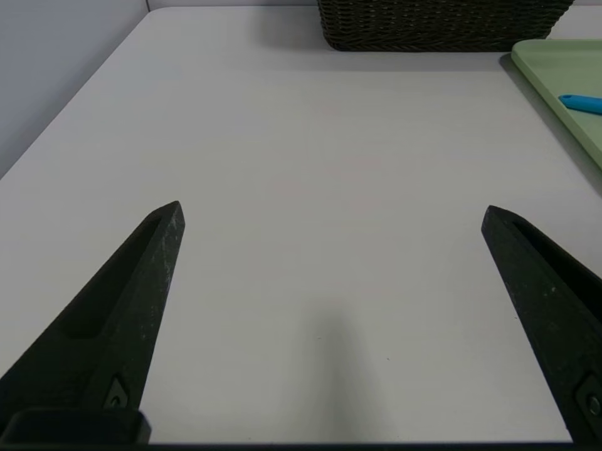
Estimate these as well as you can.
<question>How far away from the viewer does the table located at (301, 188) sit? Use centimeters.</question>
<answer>27.6</answer>
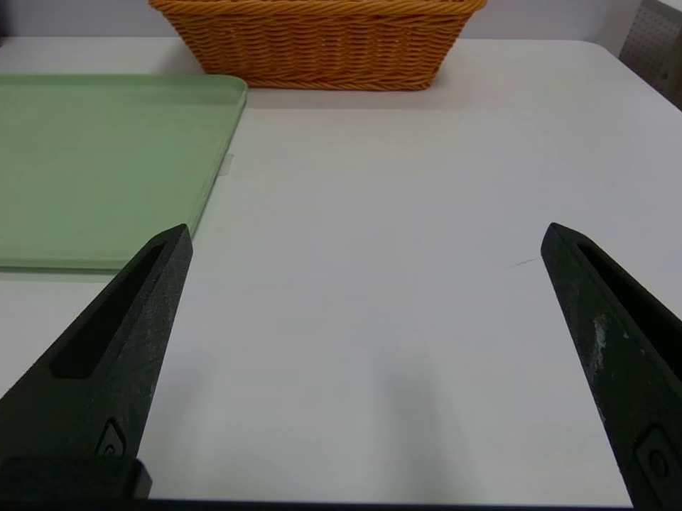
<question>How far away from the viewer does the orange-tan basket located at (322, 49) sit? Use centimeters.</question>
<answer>41.5</answer>
